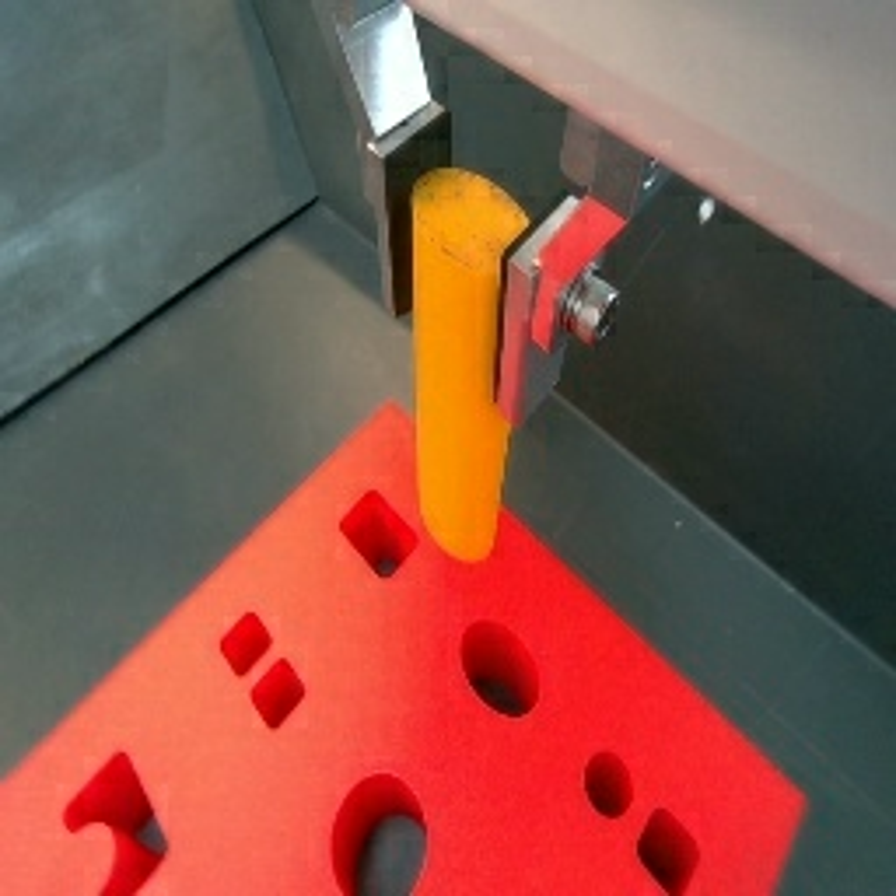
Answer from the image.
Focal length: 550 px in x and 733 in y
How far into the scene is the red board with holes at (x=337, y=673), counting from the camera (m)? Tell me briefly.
I'd estimate 0.232m.

